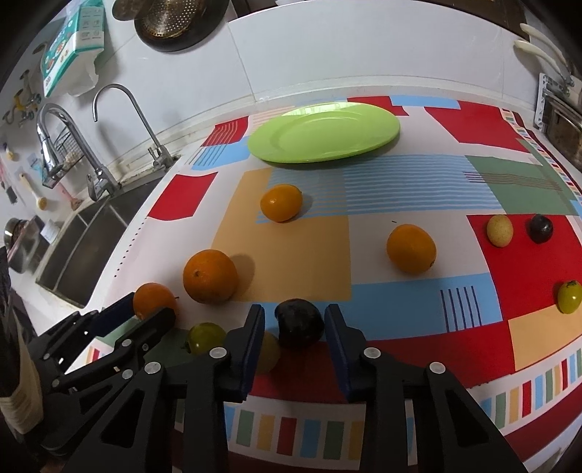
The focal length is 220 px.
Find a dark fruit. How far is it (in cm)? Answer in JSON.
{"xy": [300, 319], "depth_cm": 11.8}
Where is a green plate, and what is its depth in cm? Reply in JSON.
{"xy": [324, 132], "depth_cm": 29.3}
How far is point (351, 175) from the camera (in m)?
0.221
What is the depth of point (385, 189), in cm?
19.6
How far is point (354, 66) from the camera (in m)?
0.312
